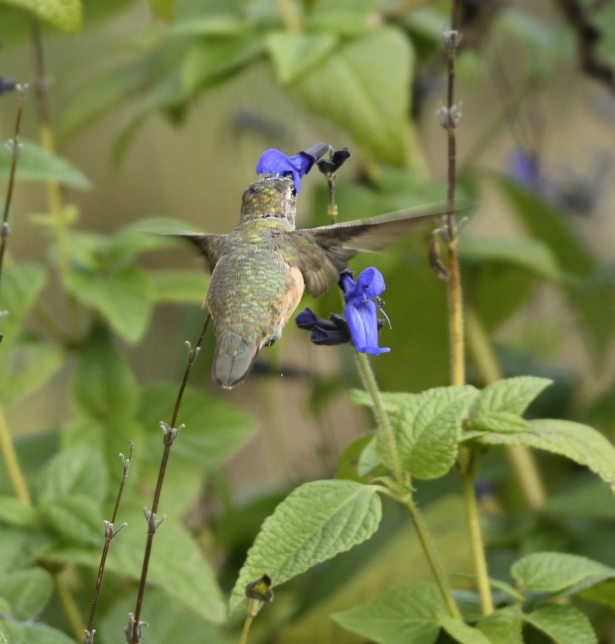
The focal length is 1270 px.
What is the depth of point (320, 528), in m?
0.341
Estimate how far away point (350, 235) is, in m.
0.338
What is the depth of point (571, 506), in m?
0.555
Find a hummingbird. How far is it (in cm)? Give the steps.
Position in the image: (275, 268)
Endpoints: (213, 326), (443, 210)
Size in the image = sqrt((443 - 213)^2 + (326 - 210)^2) = 258 px
Actual size: about 7.5 cm
Depth = focal length * actual size / size in the image = 1270 * 7.5 / 258 = 36.9 cm
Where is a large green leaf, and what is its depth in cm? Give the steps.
Position in the image: (163, 563)
Endpoints: (55, 549), (219, 588)
Size in the image = sqrt((219 - 55)^2 + (588 - 549)^2) = 169 px
Actual size: about 5.7 cm
Depth = focal length * actual size / size in the image = 1270 * 5.7 / 169 = 42.8 cm
